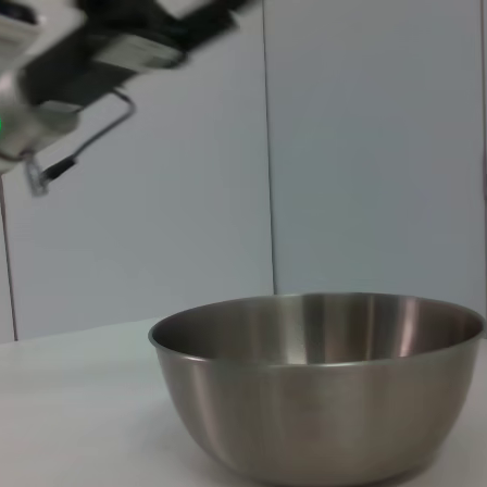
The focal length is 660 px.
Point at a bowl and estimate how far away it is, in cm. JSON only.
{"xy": [321, 381], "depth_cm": 35.1}
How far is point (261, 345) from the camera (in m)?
0.54
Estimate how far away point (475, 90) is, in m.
0.72
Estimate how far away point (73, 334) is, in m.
0.88
